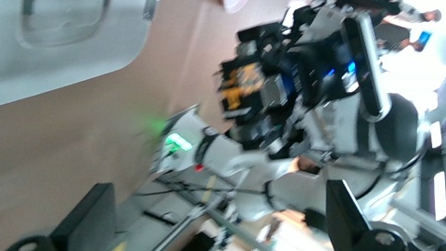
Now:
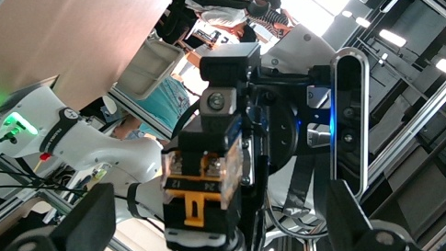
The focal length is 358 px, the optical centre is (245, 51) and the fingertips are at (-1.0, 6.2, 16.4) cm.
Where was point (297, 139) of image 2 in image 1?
[327, 83]
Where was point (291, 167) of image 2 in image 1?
[351, 120]
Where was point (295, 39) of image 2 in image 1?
[322, 17]
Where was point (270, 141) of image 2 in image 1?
[301, 83]
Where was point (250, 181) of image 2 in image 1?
[282, 103]
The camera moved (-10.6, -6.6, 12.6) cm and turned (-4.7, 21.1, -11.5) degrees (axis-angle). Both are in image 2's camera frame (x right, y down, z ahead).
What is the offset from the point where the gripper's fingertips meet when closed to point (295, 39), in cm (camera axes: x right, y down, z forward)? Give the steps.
Match in image 1: (322, 17)
Lens distortion: small
Corrected for the turn = (322, 17) rotated by (4.7, -21.1, 11.5) degrees = (198, -10)
Disparity in x = 198 - 295 = -97 px
Pixels from centre = 198 - 245 = -47 px
Depth = (focal length * move right - pixels from centre * move ahead) / disparity = (358 * (-10.6) - (-47) * 12.6) / (-97) = (-3794.8 - (-592.2)) / (-97) = -3202.6 / (-97) = 33.0 cm
Right of the camera = (x - centre x) * depth / focal length = (295 - 245) * 33.0 / 358 = 4.6 cm
Down from the camera = (y - centre y) * depth / focal length = (39 - 51) * 33.0 / 358 = -1.1 cm
From the fingertips = (right, down, depth) - fingertips = (4.6, -1.1, 33.0) - (-1.0, 6.2, 16.4) = (5.6, -7.3, 16.6) cm
If I closed now, would that point be between the fingertips? no
